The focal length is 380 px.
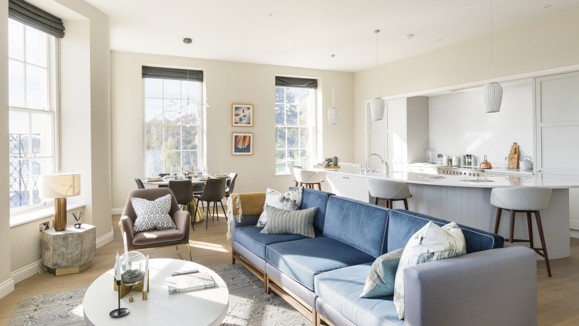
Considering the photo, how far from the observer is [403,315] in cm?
189

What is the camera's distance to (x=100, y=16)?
514cm

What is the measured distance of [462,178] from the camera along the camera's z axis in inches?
199

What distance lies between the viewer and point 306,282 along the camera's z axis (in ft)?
8.67

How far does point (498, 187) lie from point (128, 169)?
19.8 feet

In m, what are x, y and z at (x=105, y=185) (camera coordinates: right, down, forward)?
(-2.53, 0.32, 5.15)

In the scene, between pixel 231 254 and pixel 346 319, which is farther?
pixel 231 254

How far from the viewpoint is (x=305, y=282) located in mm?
2657

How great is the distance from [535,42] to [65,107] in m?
6.56

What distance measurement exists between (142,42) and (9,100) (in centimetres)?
303

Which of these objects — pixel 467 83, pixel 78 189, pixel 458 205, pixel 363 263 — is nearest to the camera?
pixel 363 263

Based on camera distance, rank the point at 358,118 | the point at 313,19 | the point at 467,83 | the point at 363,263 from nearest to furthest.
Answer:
the point at 363,263
the point at 313,19
the point at 467,83
the point at 358,118

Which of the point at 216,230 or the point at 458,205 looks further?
the point at 216,230

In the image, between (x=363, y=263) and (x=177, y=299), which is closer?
(x=177, y=299)

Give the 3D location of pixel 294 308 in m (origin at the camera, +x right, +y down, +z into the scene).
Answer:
(0.04, 1.17, 3.04)

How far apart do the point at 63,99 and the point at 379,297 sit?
4.51m

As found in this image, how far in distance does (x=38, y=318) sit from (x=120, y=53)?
5495 millimetres

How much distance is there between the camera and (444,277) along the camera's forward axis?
71.2 inches

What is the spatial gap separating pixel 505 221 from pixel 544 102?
2.37 metres

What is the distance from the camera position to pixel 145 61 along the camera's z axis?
730 cm

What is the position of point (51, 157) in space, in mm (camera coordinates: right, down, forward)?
(-2931, -68, 4609)

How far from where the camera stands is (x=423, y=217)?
8.41 feet

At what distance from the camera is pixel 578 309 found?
3.09m
